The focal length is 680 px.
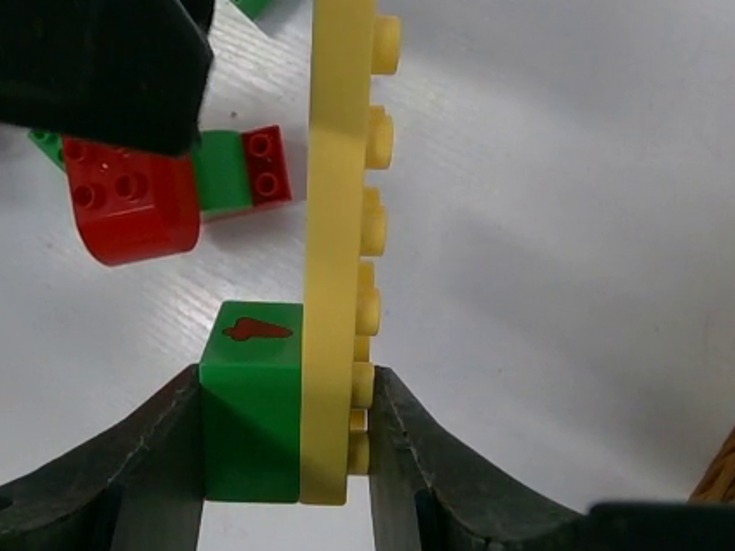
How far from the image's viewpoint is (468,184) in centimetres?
28.1

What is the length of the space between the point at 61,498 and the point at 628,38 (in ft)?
0.87

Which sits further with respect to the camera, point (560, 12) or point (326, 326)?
point (560, 12)

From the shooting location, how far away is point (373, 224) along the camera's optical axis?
4.74 inches

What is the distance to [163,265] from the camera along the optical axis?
0.30 metres

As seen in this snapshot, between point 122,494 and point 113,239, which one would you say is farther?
point 113,239

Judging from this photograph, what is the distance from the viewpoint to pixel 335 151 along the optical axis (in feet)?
0.37

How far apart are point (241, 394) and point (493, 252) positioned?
17.4 cm

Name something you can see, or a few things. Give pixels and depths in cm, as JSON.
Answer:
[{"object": "green brick", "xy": [252, 404], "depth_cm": 12.7}, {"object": "long yellow plate", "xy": [344, 196], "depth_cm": 11.4}]

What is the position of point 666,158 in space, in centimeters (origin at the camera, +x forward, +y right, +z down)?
(26.9, 11.3, -4.4)

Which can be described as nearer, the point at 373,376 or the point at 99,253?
the point at 373,376

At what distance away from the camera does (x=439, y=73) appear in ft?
0.92

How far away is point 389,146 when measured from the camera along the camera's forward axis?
117 mm

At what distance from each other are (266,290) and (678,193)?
6.67 inches

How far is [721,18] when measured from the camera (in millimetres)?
264

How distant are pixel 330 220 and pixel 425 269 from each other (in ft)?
0.57

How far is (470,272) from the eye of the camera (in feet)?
0.93

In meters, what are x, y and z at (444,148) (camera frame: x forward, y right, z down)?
(0.283, 0.031, -0.052)
